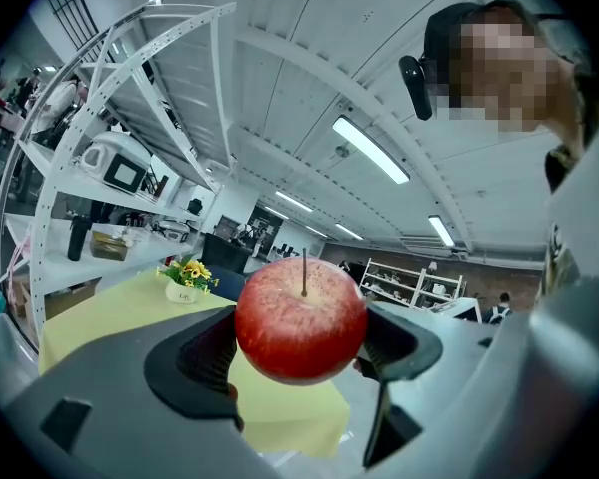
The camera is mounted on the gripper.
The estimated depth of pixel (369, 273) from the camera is 489.6 cm.
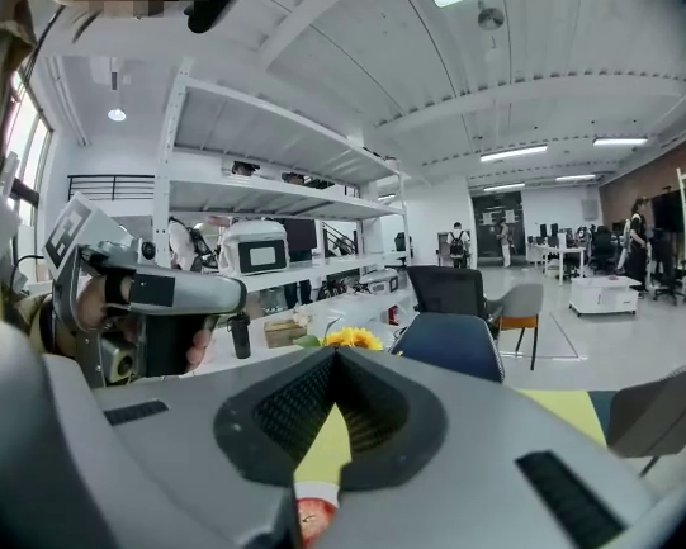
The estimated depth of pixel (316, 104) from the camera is 153.0 cm.
